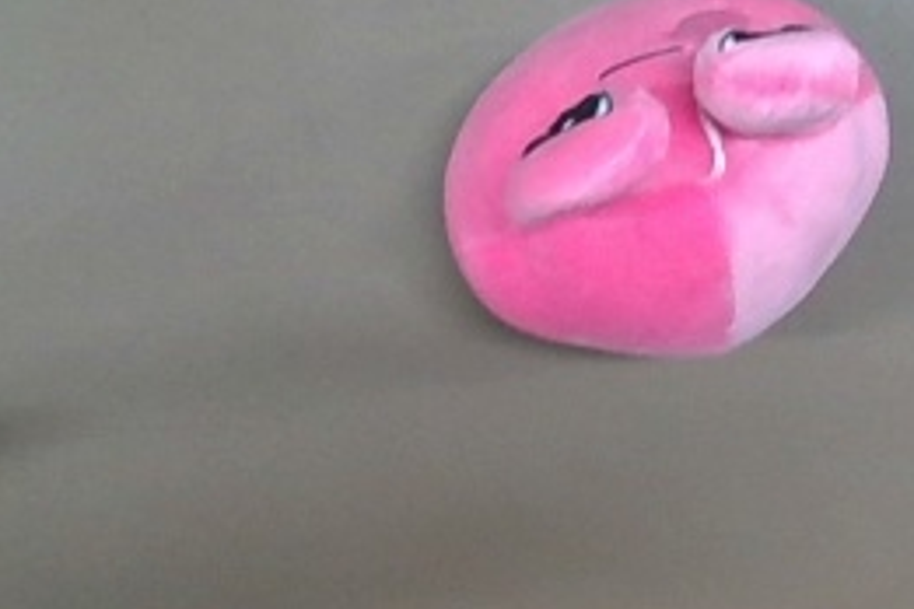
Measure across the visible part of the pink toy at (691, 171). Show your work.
True size: about 17.7 cm
Edges: (449, 171), (880, 171)
Size in pixels = 880 - 449 = 431 px
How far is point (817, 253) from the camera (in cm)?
55.7
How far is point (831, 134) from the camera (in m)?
0.515
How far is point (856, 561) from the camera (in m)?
0.689
